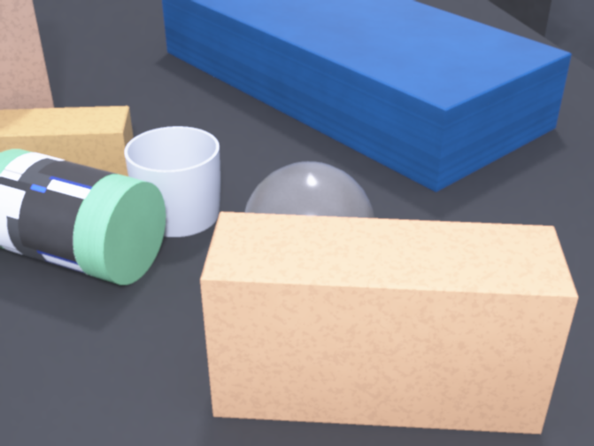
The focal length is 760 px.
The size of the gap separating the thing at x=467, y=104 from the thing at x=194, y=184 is 9 centimeters.
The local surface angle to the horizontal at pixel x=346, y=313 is 90 degrees.
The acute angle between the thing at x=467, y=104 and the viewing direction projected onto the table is 41 degrees.
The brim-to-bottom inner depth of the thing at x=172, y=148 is 3 centimeters.
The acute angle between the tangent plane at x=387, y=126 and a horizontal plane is 90 degrees.
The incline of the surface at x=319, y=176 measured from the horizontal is 9 degrees.
